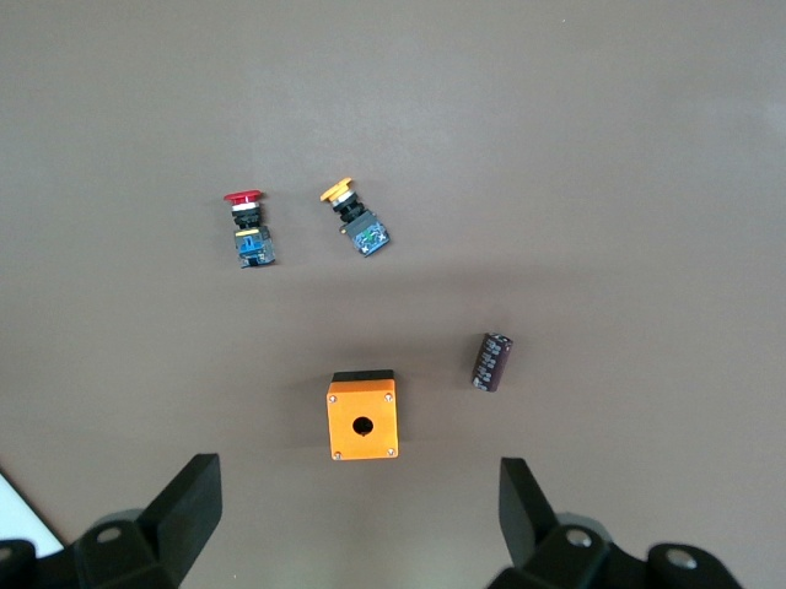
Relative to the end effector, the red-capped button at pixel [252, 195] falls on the left.
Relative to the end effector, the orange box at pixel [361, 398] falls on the left.
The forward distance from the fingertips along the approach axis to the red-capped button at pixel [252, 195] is 34.8 cm.
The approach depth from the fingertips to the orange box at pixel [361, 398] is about 33.0 cm.
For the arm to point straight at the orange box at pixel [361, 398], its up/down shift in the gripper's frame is 8.6 cm down.
